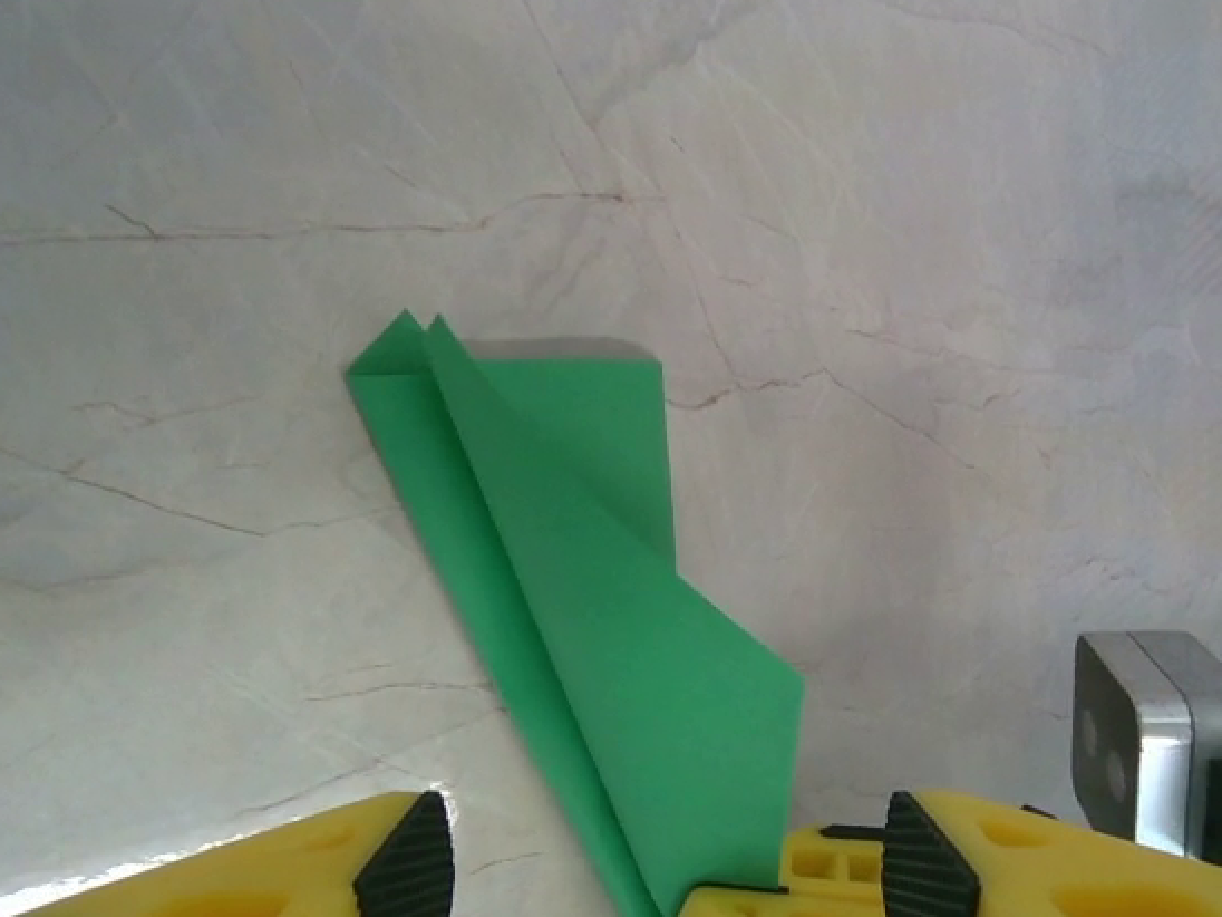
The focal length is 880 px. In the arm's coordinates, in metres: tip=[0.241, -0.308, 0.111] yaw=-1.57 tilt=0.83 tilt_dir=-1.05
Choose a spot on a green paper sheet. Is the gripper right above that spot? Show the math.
Green paper sheet: at (658, 719)
Spot straight below the gripper: (312, 672)
Error right in the image: about 0.061 m
Error up in the image: about -0.016 m
Image right, in the arm's axes = (cos(yaw), sin(yaw)) = (cos(-1.57), sin(-1.57)) = (0.001, -1.000)
Image up, in the arm's axes = (-sin(yaw), cos(yaw)) = (1.000, 0.001)
Move = error right * image right + error up * image up = 0.061 * (0.001, -1.000) + (-0.016) * (1.000, 0.001) = (-0.016, -0.061) m
Target = tip + move = (0.241, -0.308) + (-0.016, -0.061) = (0.225, -0.369) m
Length of the move = sqrt((-0.016)^2 + (-0.061)^2) = 0.063 m
Lined up (within 0.02 m)? 0.063 >= 0.02, so no
